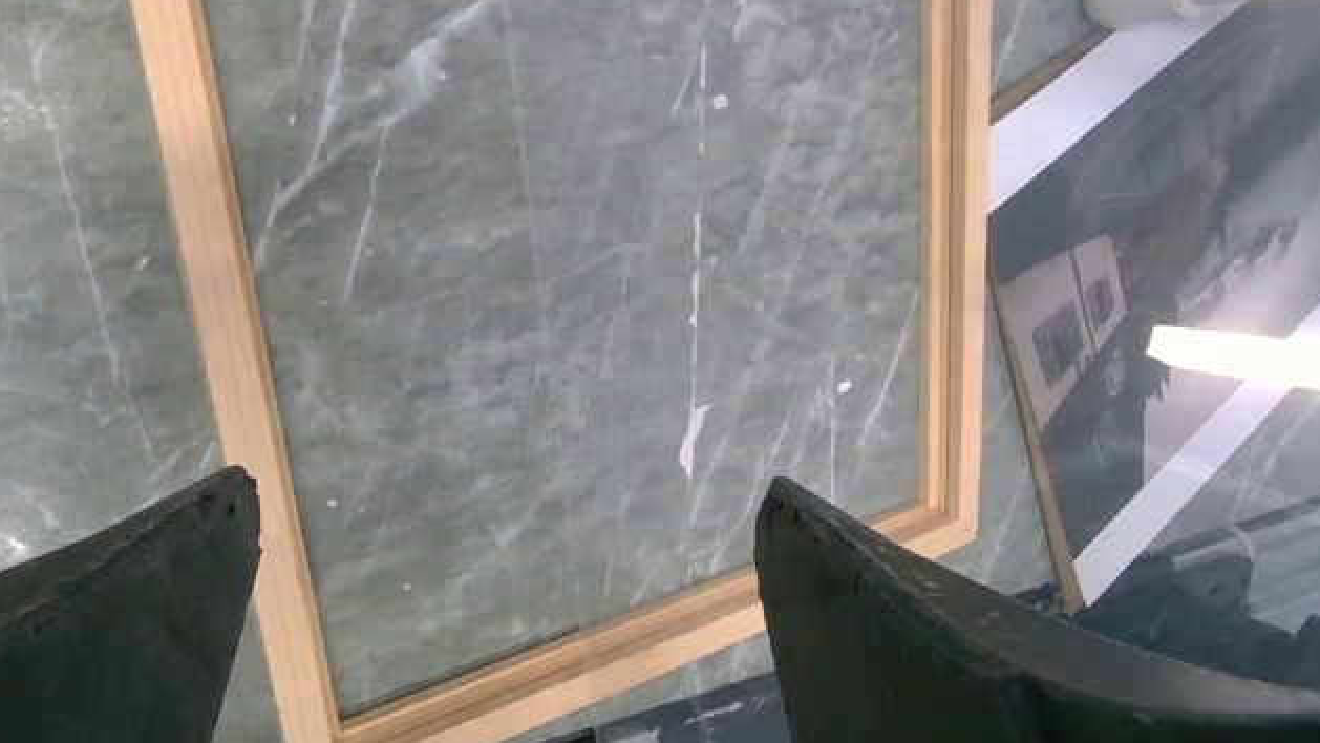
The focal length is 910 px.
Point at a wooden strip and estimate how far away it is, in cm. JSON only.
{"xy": [240, 399], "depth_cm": 27.5}
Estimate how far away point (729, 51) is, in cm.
34.8
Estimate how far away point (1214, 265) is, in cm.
52.5
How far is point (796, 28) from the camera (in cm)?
36.0
